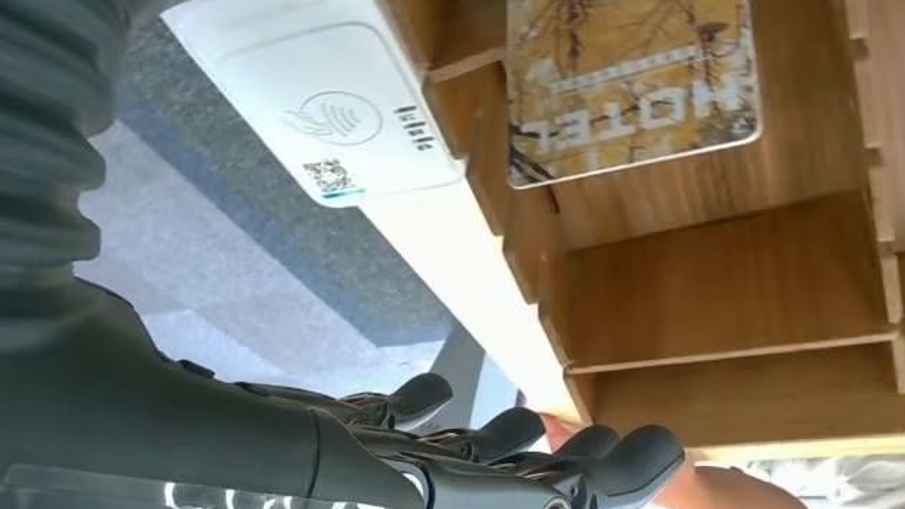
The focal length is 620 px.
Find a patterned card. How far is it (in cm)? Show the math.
Position in the image: (631, 66)
Endpoints: (506, 61), (753, 54)
Apparent span = √((753 − 506)² + (61 − 54)²) = 247 px
True span ≈ 5.5 cm
Depth = focal length × true span ÷ apparent span = 620 × 5.5 ÷ 247 = 13.8 cm
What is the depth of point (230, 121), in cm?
126.1
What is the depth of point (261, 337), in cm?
197.4
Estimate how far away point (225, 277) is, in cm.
171.1
